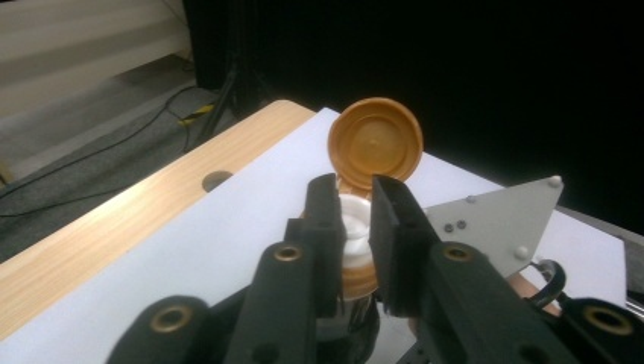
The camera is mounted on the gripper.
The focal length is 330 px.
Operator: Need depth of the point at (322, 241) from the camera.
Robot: 79 mm
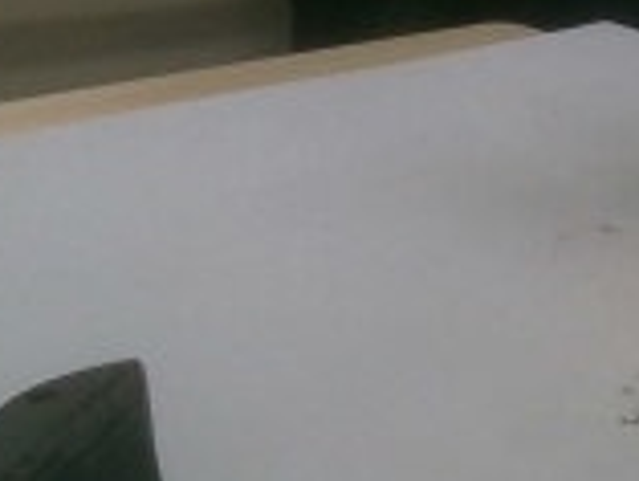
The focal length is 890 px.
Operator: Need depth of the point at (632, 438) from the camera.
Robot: 240 mm
